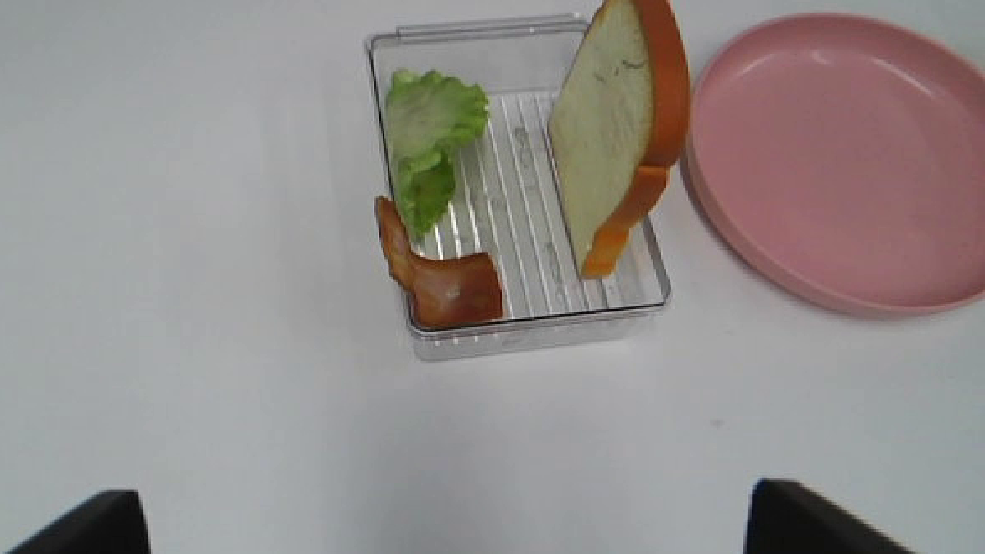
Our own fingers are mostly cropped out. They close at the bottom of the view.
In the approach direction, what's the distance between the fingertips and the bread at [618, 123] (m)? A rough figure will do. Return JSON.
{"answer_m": 0.31}
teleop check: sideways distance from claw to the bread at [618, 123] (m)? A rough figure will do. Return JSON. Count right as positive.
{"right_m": 0.09}
